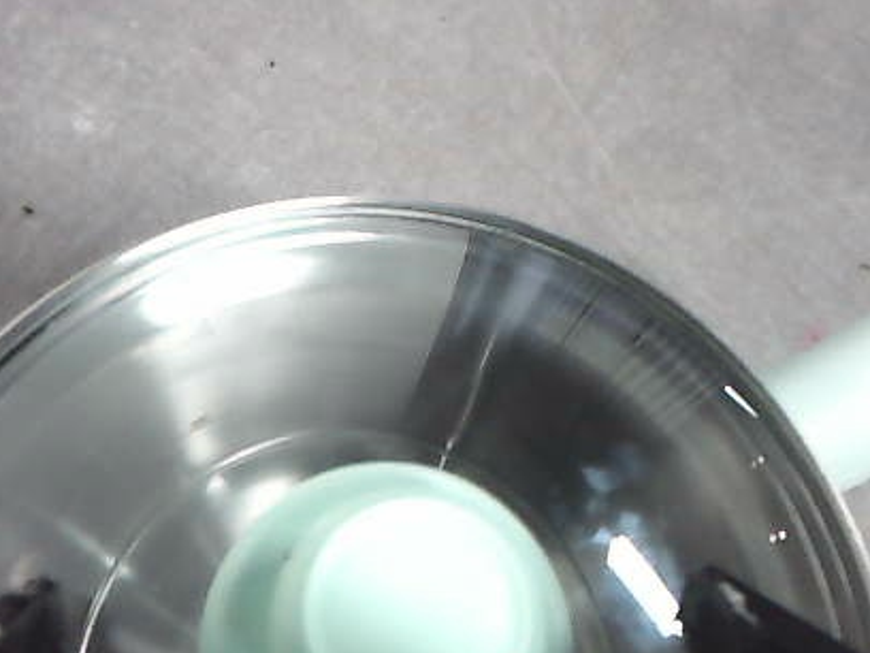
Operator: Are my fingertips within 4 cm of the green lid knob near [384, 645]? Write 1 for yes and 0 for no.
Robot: 1
